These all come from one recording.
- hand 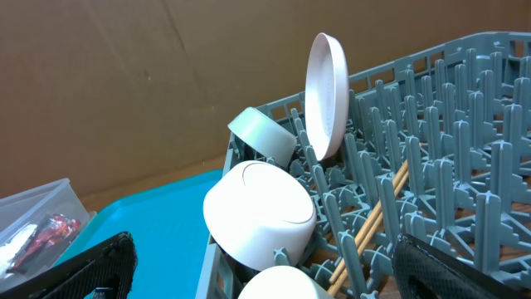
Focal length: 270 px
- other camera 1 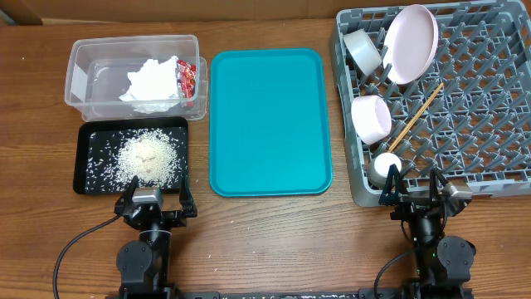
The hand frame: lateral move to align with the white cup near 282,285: 0.012 m to the right
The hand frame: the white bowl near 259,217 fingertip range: 0.140 m
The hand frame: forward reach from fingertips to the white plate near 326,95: 0.364 m
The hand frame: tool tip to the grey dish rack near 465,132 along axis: 0.200 m
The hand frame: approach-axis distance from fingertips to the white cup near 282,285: 0.041 m
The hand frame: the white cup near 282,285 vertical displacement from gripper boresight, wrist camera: 0.071 m down
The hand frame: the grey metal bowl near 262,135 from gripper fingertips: 0.303 m
